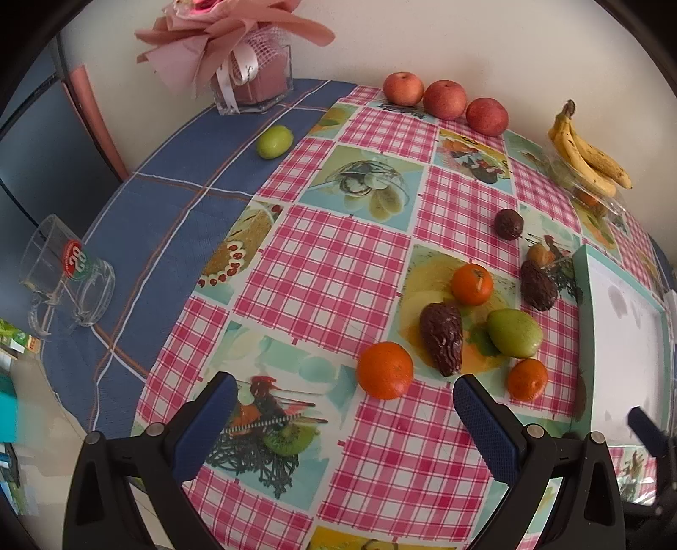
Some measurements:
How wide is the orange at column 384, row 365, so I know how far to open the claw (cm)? 3.7
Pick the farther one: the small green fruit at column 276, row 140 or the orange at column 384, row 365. small green fruit
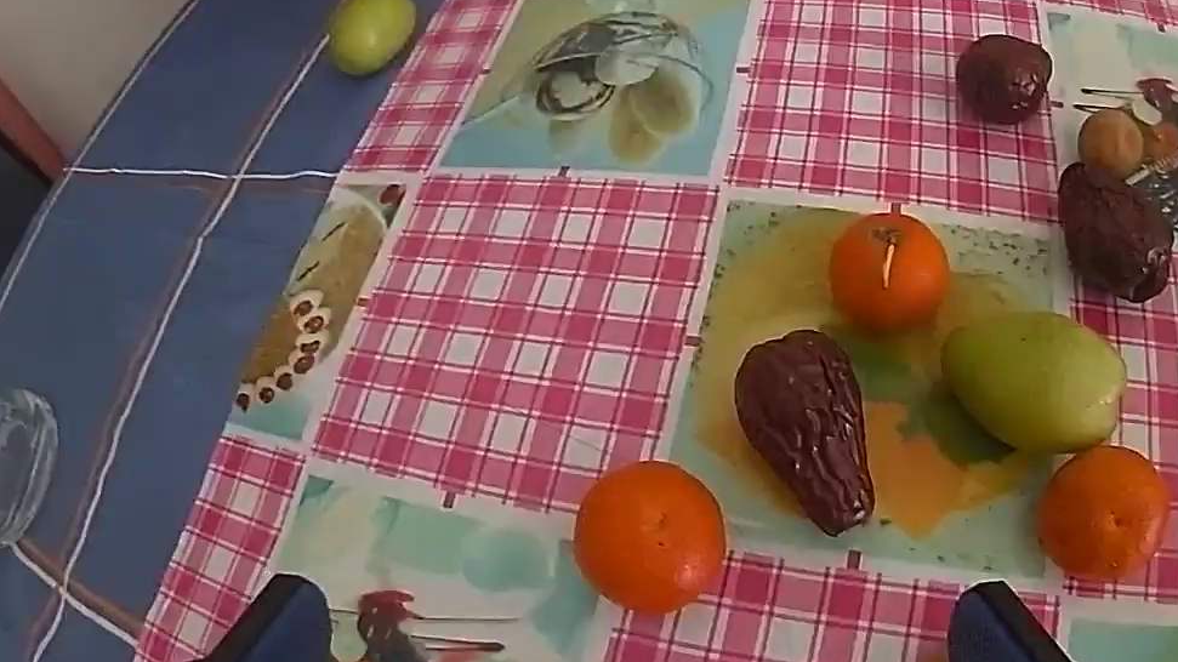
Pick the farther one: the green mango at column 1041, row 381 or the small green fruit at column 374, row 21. small green fruit
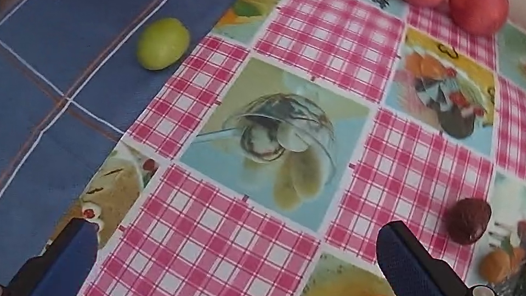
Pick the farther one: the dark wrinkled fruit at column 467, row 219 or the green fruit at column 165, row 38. green fruit
